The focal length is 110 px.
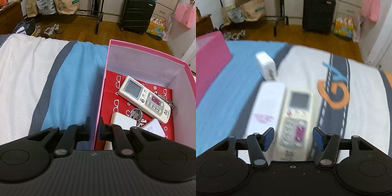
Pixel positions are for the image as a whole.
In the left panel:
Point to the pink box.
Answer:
[194, 96]

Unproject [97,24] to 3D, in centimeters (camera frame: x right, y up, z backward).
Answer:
(-0.1, 75.5, -99.3)

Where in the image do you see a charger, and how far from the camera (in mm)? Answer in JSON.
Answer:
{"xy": [122, 120], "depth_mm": 180}

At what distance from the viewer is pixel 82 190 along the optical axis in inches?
1.41

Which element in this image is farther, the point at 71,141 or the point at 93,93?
the point at 93,93

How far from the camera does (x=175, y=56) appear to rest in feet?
3.801

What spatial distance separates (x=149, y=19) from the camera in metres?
1.029

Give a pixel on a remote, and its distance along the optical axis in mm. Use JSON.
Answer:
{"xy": [144, 98], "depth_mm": 218}

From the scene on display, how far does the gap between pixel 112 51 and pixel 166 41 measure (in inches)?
66.24

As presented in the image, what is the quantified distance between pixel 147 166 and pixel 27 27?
91.3 centimetres

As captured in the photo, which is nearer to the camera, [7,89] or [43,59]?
[7,89]

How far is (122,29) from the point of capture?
3.898 feet

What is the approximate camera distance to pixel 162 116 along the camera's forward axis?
21.6 centimetres

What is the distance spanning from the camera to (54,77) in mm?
259

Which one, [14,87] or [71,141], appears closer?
[71,141]

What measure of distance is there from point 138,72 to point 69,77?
16.6cm

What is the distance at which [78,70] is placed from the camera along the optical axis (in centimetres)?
27.7

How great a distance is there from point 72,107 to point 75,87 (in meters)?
0.049

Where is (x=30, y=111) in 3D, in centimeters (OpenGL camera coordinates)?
(-14.5, -3.1, -21.2)

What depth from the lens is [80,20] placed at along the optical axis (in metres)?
1.209
